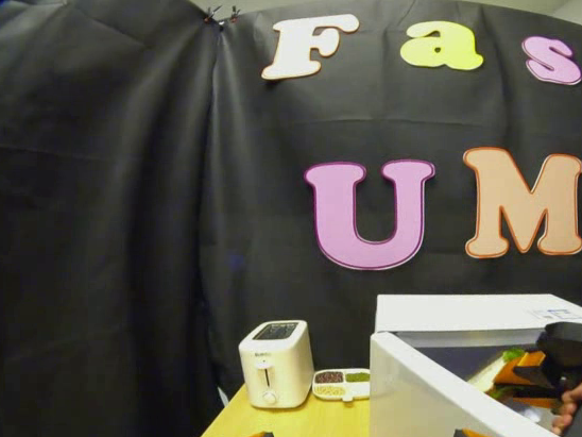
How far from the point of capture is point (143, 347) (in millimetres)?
620

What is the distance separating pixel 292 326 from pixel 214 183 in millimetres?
465

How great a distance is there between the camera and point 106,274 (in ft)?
1.906

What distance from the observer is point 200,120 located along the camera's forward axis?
893 mm

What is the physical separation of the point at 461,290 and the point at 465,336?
1.326 ft

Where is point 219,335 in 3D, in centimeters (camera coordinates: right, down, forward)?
(-19.7, 33.2, 82.4)

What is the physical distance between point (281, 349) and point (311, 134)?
60.7cm

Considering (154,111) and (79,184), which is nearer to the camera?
(79,184)

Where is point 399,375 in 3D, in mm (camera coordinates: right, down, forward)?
(111, 186, 306)

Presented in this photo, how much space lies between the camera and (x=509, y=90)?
0.740 m

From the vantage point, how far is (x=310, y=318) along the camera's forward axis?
32.84 inches

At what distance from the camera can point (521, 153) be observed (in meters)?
0.721

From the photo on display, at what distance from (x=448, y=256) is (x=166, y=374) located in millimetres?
743

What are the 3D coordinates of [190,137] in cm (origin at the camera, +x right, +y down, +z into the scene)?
(-27.1, -25.0, 86.0)

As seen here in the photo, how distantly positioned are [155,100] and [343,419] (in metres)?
0.904

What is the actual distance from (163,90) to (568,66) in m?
1.138

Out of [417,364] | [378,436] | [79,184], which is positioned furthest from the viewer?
[79,184]

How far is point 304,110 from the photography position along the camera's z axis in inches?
35.24

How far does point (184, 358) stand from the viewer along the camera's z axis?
2.372 ft

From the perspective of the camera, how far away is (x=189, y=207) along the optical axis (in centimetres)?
83.9

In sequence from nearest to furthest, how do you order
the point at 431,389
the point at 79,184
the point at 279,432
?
1. the point at 431,389
2. the point at 279,432
3. the point at 79,184

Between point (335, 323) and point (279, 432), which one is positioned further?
point (335, 323)

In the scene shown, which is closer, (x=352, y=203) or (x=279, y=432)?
(x=279, y=432)
